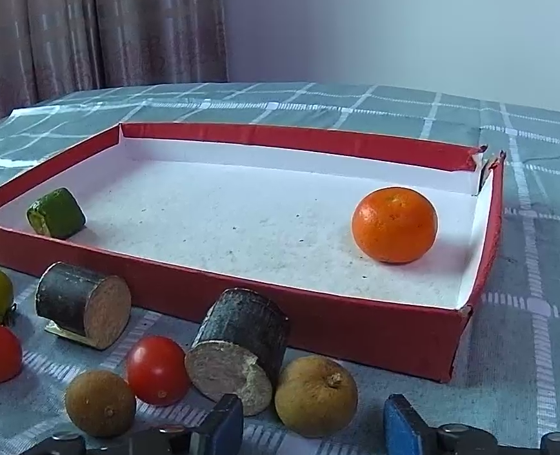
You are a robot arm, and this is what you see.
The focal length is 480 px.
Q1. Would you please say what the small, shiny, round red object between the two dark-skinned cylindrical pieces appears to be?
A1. It appears to be a small tomato.

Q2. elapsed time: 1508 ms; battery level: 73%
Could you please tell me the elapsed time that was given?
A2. 1508 ms

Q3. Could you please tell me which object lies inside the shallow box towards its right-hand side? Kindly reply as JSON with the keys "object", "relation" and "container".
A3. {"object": "orange fruit", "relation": "in", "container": "shallow box"}

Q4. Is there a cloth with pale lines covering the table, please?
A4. Yes, there is.

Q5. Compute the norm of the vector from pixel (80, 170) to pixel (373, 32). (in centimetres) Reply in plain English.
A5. That's roughly 97.3cm.

